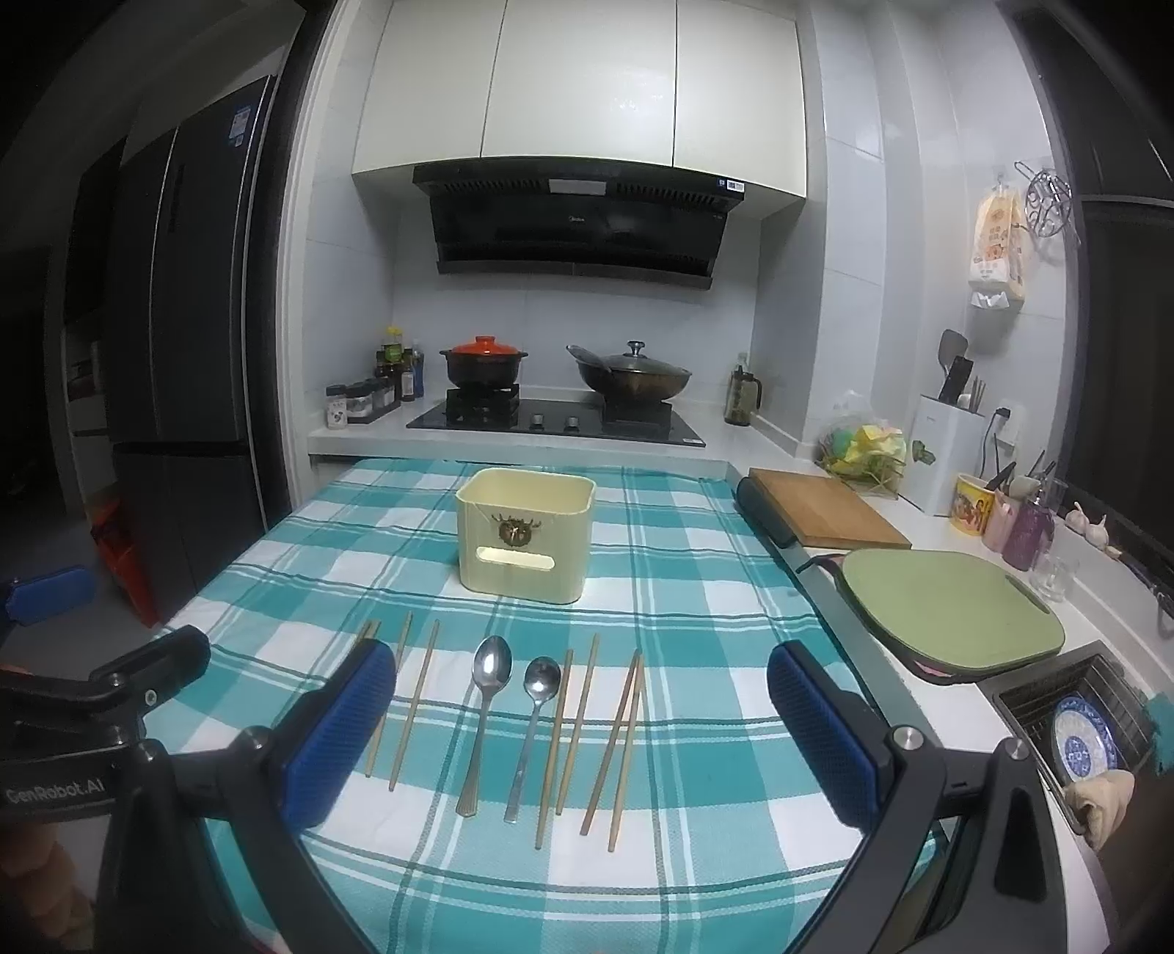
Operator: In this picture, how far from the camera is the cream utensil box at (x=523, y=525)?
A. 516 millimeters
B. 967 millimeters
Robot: A
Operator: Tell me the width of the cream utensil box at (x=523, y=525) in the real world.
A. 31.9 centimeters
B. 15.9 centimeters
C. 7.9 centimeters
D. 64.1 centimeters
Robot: B
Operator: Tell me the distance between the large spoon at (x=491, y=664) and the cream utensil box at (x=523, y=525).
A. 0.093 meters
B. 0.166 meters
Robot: B
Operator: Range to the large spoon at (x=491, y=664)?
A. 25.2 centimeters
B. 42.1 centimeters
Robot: B
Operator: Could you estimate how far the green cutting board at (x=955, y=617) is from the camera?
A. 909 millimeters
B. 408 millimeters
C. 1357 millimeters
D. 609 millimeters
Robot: B
